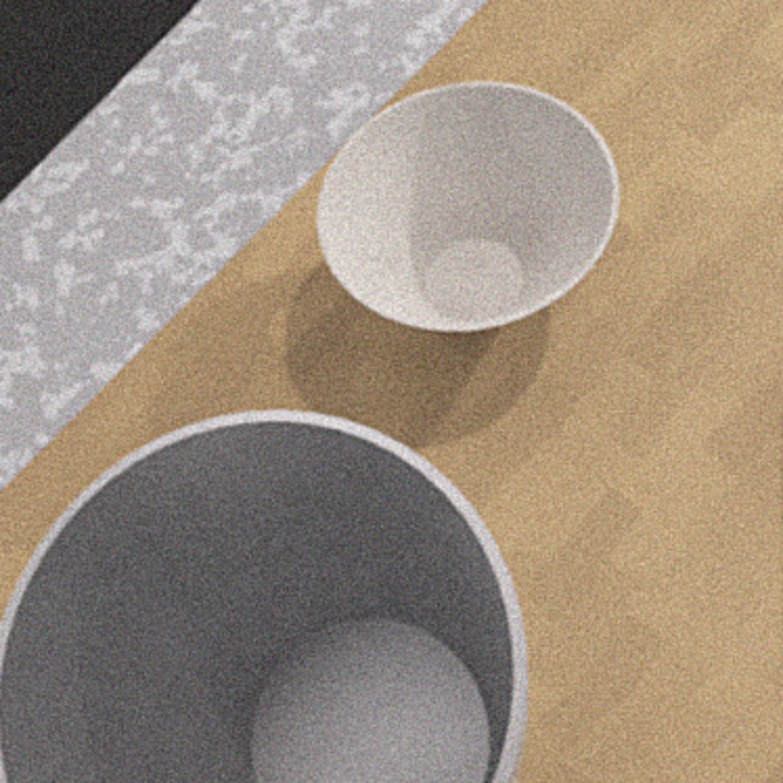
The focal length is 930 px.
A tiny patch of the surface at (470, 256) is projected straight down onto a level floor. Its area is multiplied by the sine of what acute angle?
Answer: roughly 90 degrees
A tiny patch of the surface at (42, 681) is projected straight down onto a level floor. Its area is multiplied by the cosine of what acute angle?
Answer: roughly 90 degrees
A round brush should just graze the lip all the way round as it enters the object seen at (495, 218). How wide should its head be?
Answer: roughly 8 cm
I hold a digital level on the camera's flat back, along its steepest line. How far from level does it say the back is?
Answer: roughly 28 degrees
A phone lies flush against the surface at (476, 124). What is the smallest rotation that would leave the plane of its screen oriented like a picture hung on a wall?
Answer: roughly 31 degrees
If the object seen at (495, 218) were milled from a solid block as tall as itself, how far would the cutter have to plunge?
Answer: roughly 4 cm
